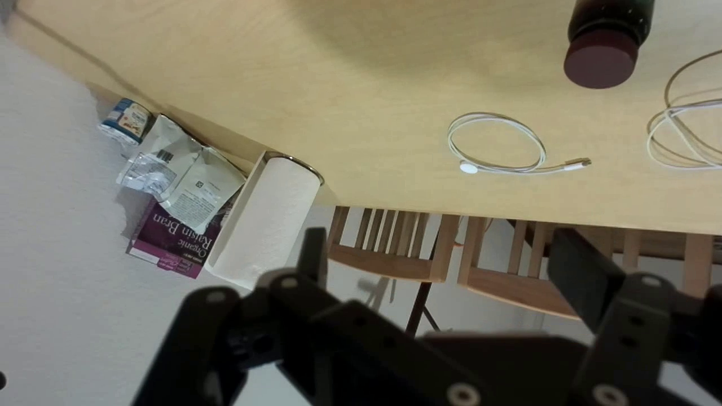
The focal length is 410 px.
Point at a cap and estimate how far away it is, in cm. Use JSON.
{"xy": [601, 62], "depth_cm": 26.0}
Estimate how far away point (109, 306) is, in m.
1.007
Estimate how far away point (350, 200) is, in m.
1.011
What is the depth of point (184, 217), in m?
1.008
